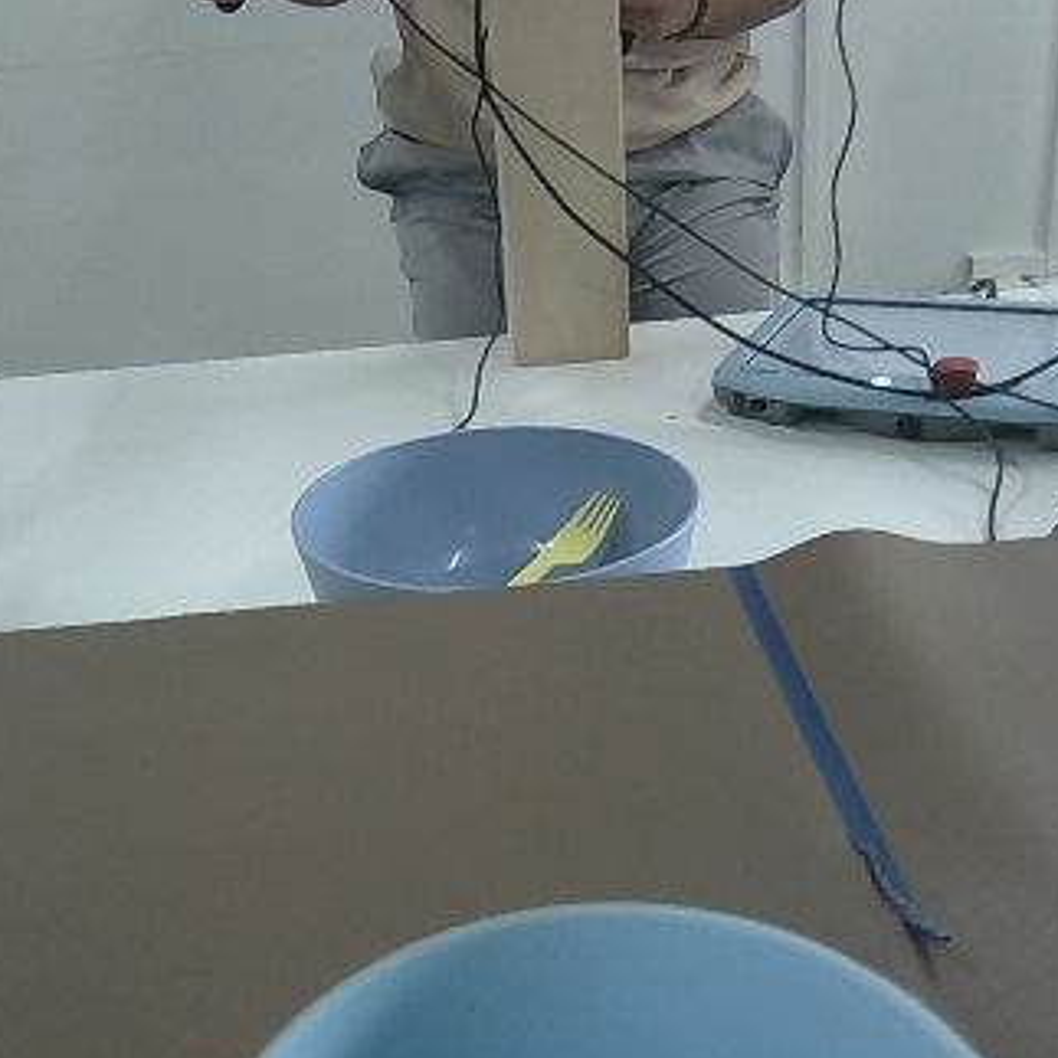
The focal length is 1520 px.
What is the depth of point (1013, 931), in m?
0.423
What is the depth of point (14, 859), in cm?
48.5
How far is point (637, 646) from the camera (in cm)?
57.9
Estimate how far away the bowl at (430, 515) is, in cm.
73.4
